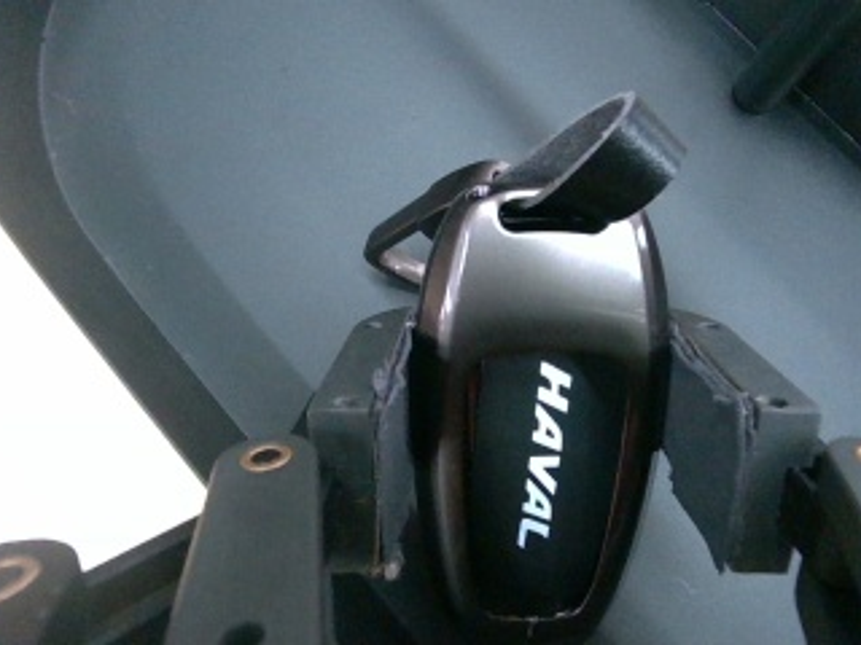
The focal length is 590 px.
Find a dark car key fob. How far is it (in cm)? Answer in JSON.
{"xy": [539, 337], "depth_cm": 8.4}
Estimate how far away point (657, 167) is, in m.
0.074
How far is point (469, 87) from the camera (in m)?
0.142
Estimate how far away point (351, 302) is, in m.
0.133
